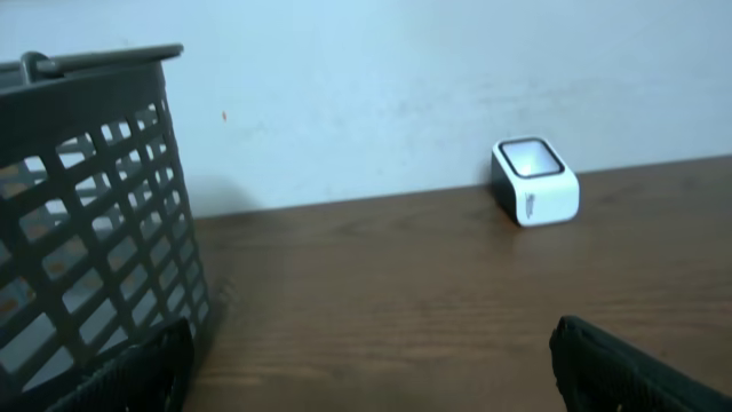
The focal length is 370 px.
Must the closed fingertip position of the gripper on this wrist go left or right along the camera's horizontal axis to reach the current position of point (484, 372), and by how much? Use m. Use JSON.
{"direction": "right", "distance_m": 0.101}

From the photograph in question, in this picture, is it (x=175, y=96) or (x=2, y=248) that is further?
(x=175, y=96)

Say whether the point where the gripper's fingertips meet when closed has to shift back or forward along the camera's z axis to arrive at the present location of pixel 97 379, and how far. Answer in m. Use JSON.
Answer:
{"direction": "back", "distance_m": 0.028}

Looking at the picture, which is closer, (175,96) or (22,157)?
(22,157)

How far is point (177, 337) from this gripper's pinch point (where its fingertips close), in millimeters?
46

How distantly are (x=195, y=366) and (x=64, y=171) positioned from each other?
232 mm

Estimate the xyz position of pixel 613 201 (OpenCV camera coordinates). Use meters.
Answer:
(0.366, -0.008, 0.549)

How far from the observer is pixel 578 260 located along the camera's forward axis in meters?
0.44

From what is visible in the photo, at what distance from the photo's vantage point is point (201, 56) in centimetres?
52.6

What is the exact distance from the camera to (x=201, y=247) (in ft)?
1.78

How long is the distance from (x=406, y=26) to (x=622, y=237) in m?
0.40

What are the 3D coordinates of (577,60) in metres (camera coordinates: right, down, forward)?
(0.311, -0.218, 0.547)

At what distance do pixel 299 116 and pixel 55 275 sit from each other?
41.9 cm

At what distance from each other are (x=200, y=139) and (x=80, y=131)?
0.40 m

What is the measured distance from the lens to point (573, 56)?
54.4 cm

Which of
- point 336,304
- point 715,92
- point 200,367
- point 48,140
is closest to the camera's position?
point 48,140

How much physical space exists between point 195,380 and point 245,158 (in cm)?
35.4

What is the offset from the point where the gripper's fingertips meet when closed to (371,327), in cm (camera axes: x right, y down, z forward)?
(0.4, 8.8, 27.9)

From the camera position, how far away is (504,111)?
57.5 cm

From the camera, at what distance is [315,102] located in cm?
55.8

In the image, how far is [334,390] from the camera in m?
0.32

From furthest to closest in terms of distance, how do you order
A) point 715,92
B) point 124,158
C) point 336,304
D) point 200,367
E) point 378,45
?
point 715,92, point 378,45, point 336,304, point 200,367, point 124,158

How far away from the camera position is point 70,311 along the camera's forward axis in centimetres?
20.1

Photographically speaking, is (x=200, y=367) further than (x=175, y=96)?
No

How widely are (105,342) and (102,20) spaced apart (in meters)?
0.49

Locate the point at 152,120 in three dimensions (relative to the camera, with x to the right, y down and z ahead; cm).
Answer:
(-16.0, -6.4, 27.5)

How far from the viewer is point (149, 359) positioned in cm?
8.1
